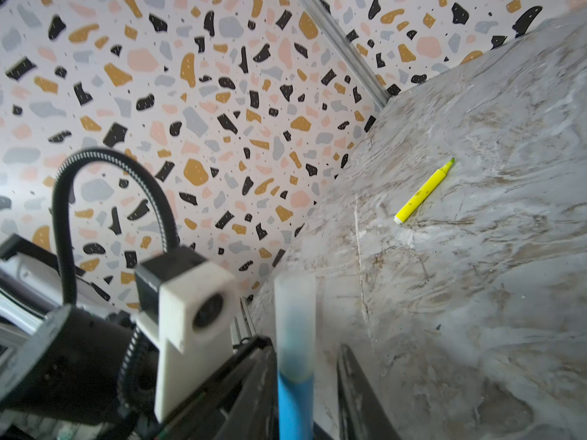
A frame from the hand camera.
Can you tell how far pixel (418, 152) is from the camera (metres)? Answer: 0.456 metres.
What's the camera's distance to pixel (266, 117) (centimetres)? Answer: 70.0 centimetres.
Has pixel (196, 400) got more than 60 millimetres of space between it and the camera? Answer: Yes.
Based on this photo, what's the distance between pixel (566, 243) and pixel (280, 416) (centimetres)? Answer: 27.0 centimetres.
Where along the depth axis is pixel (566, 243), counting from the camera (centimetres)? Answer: 20.4 centimetres.
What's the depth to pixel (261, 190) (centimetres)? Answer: 71.4 centimetres.
